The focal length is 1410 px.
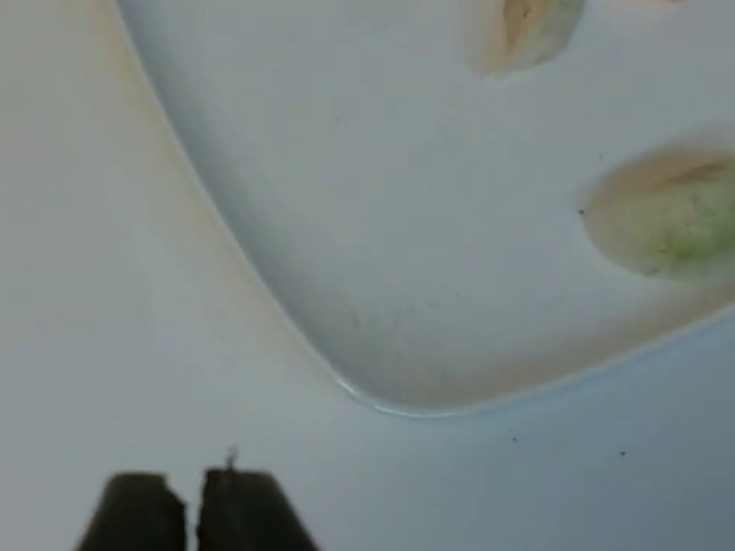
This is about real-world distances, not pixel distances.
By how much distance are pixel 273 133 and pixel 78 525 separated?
135 millimetres

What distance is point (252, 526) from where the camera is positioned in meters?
0.104

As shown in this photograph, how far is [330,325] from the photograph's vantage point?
424mm

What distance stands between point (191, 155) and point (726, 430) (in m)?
0.183

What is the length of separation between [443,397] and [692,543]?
8.5cm

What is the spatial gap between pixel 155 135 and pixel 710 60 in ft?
0.616

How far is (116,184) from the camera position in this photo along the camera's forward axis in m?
0.425

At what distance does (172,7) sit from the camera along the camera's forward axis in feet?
1.456

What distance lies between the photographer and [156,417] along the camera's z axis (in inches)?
16.03

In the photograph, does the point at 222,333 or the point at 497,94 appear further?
the point at 497,94

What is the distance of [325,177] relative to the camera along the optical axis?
43.9 cm

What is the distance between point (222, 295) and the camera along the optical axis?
423mm

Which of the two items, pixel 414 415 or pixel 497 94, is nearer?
pixel 414 415

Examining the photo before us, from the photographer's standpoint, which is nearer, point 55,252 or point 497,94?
point 55,252

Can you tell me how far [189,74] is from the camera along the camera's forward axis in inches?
17.25

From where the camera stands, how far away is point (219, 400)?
1.356ft

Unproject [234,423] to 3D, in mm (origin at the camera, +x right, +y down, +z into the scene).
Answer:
(-39, 44, 413)

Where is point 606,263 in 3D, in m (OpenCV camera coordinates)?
(0.073, -0.004, 0.455)

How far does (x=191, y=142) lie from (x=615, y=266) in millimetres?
137

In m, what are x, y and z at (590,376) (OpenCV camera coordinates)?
(0.065, 0.030, 0.434)

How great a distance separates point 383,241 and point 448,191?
28mm
